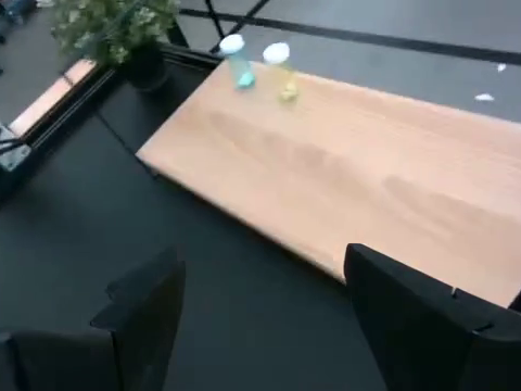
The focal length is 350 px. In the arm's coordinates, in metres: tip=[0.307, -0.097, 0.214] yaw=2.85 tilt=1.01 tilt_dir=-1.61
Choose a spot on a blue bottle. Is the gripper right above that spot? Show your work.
Blue bottle: pixel (232, 43)
Where the gripper would land: (346, 366)
Gap right in the image ~ -0.061 m
Gap up in the image ~ 0.339 m
Image right, in the arm's axes = (cos(yaw), sin(yaw)) = (cos(2.85), sin(2.85)) = (-0.958, 0.287)
Image up, in the arm's axes = (-sin(yaw), cos(yaw)) = (-0.287, -0.958)
Move = gap right * image right + gap up * image up = -0.061 * (-0.958, 0.287) + 0.339 * (-0.287, -0.958) = (-0.039, -0.342) m
Target = tip + move = (0.307, -0.097) + (-0.039, -0.342) = (0.268, -0.439) m
Distance to move = sqrt((-0.039)**2 + (-0.342)**2) = 0.344 m
Lined up (within 0.02 m)? 0.344 >= 0.02, so no
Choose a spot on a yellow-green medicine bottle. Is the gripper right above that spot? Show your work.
Yellow-green medicine bottle: pixel (276, 53)
Where the gripper would land: (346, 366)
Gap right in the image ~ -0.011 m
Gap up in the image ~ 0.290 m
Image right, in the arm's axes = (cos(yaw), sin(yaw)) = (cos(2.85), sin(2.85)) = (-0.958, 0.287)
Image up, in the arm's axes = (-sin(yaw), cos(yaw)) = (-0.287, -0.958)
Move = gap right * image right + gap up * image up = -0.011 * (-0.958, 0.287) + 0.290 * (-0.287, -0.958) = (-0.073, -0.281) m
Target = tip + move = (0.307, -0.097) + (-0.073, -0.281) = (0.234, -0.378) m
Distance to move = sqrt((-0.073)**2 + (-0.281)**2) = 0.290 m
Lined up (within 0.02 m)? 0.290 >= 0.02, so no
